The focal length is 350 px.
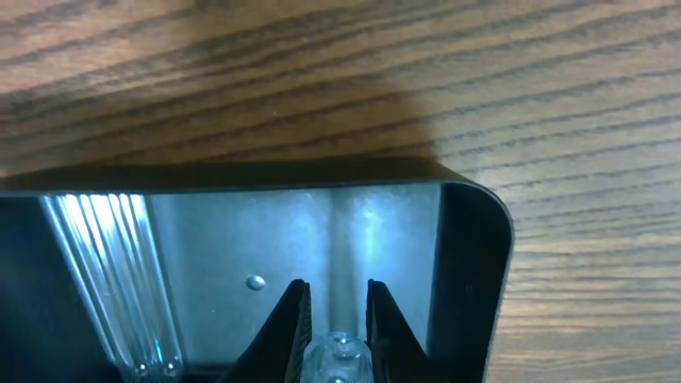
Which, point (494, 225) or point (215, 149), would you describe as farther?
point (215, 149)

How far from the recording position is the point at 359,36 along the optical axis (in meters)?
0.12

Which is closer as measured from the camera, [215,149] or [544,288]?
[215,149]

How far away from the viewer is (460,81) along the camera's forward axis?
0.13 metres

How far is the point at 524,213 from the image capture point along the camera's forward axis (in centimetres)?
14.8

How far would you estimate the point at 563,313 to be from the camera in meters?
0.17

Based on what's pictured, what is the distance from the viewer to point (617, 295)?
166 mm

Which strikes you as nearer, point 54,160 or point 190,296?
point 54,160

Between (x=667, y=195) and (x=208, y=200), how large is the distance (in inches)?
7.56

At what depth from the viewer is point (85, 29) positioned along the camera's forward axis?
0.12 meters

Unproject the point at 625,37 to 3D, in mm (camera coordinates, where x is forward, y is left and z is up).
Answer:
(122, -101, 55)

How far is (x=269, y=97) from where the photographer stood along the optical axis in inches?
5.04

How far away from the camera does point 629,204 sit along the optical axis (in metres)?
0.15

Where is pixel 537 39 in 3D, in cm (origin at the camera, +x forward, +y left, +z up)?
(12.2, -7.0, 5.5)

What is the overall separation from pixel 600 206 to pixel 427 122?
0.281 feet

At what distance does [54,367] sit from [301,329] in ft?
0.44

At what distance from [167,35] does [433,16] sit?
92 millimetres

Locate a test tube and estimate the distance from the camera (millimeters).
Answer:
(337,354), 169 millimeters

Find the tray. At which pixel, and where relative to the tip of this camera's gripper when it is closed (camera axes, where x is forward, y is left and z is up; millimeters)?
[476, 279], offset (24, -49, 0)
